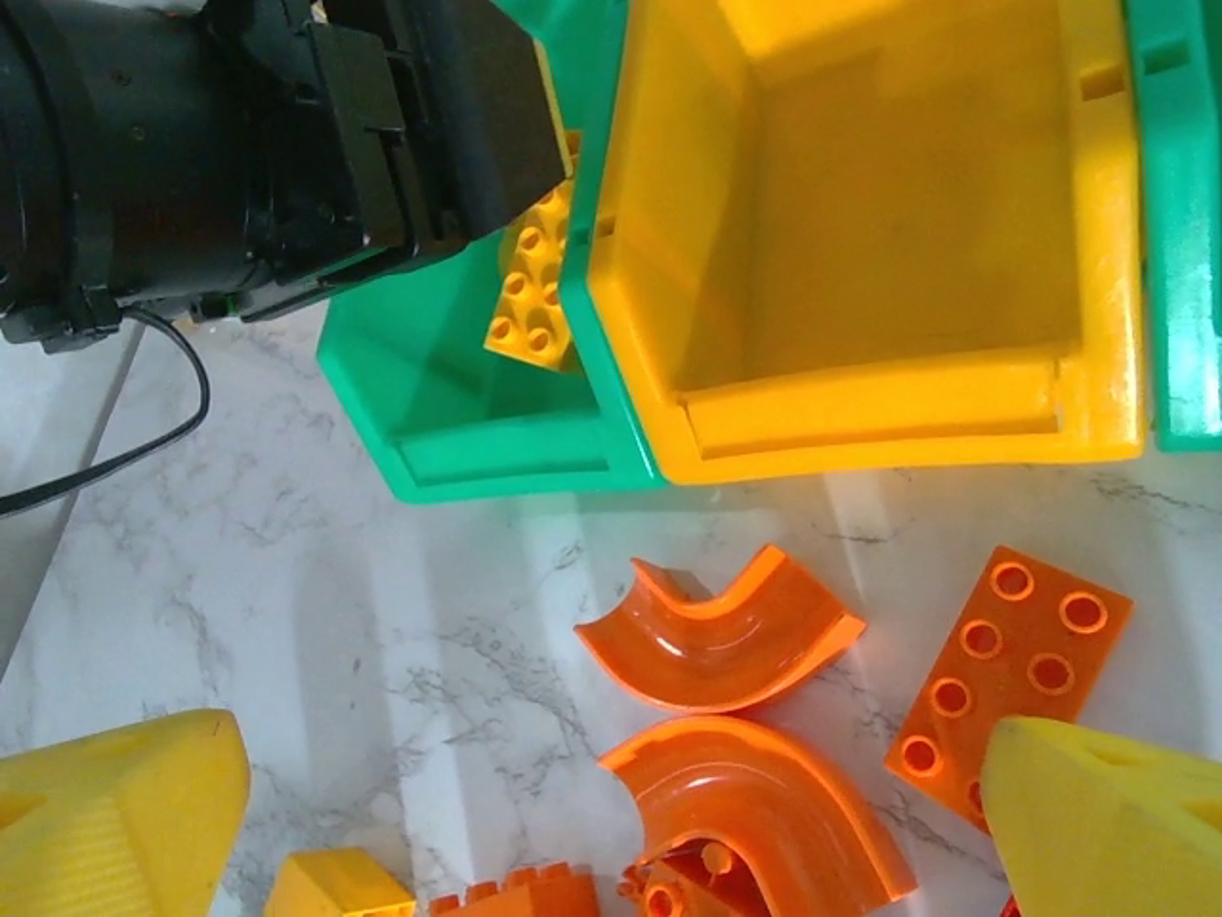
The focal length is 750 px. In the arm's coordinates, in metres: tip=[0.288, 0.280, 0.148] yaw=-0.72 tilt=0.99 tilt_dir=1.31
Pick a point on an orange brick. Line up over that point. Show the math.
Orange brick: at (1037, 631)
Spot straight below the gripper: (893, 780)
Gap right in the image ≈ 0.040 m
Gap up in the image ≈ 0.032 m
Image right, in the arm's axes = (cos(yaw), sin(yaw)) = (cos(-0.72), sin(-0.72)) = (0.752, -0.659)
Image up, in the arm's axes = (-sin(yaw), cos(yaw)) = (0.659, 0.752)
Move = gap right * image right + gap up * image up = 0.040 * (0.752, -0.659) + 0.032 * (0.659, 0.752) = (0.051, -0.002) m
Target = tip + move = (0.288, 0.280) + (0.051, -0.002) = (0.339, 0.278) m
Distance to move = sqrt(0.051^2 + (-0.002)^2) = 0.051 m
Already lined up (within 0.02 m)? 0.051 >= 0.02, so no
